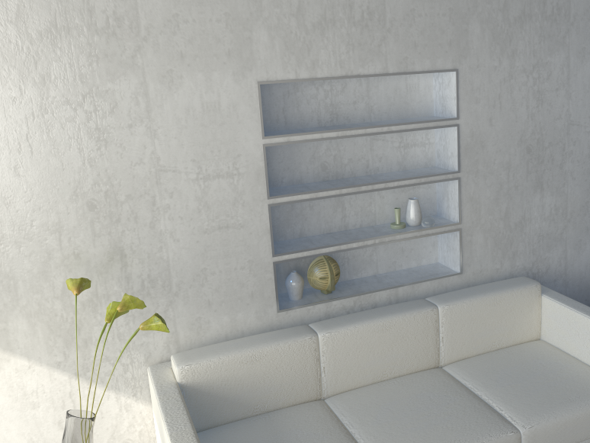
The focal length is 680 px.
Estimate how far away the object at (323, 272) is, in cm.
309.6
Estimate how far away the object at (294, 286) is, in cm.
306.3
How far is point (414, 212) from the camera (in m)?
3.216
